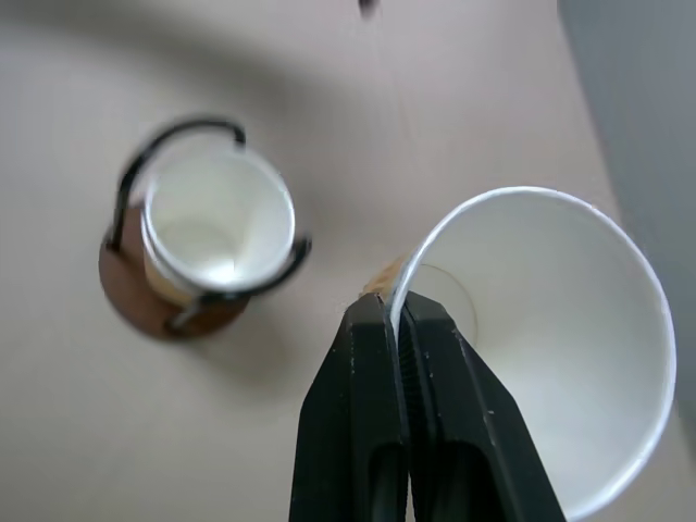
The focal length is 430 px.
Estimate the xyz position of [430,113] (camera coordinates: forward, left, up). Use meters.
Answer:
(0.473, -0.096, 0.163)

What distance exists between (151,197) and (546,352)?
183mm

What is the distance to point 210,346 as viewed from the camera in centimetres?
29.4

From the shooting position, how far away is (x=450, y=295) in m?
0.143

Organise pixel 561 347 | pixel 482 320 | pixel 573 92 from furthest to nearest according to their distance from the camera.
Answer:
1. pixel 573 92
2. pixel 482 320
3. pixel 561 347

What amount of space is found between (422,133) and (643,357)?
399 millimetres

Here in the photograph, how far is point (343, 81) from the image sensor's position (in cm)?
41.8

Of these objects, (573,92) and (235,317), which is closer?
(235,317)

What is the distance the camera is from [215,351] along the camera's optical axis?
0.295 metres

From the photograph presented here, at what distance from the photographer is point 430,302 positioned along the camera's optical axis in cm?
8.2

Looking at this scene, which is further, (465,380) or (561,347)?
(561,347)

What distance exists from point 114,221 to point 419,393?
0.259 metres

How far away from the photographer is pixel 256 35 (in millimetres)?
376

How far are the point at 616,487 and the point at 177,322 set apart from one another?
0.257m

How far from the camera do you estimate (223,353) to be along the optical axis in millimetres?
297

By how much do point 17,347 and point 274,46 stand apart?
308 millimetres

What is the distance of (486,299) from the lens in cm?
14.1

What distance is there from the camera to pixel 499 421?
61 millimetres

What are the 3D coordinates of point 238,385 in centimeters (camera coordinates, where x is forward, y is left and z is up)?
(29.7, 7.2, -8.6)

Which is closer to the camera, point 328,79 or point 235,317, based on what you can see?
point 235,317

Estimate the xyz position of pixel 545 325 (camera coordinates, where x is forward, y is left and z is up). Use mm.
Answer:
(124, -59, -19)

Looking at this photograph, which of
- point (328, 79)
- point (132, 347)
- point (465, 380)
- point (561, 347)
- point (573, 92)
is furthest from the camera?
point (573, 92)

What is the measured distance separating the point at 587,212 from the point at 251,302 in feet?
0.848
